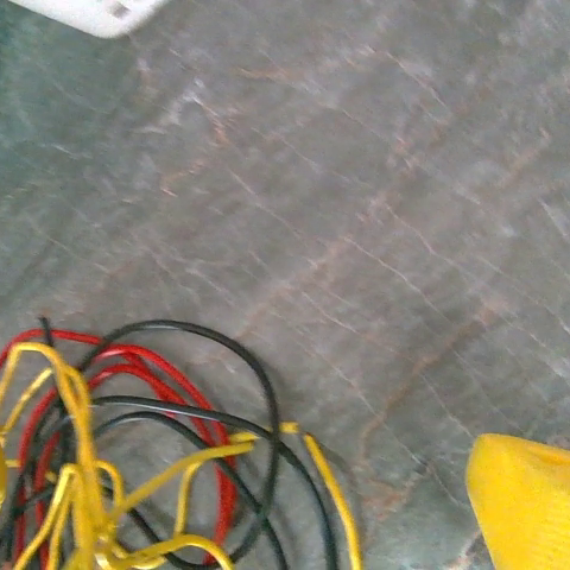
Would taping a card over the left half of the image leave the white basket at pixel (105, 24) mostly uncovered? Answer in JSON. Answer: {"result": "no"}
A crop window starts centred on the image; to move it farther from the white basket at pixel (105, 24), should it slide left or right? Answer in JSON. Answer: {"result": "right"}
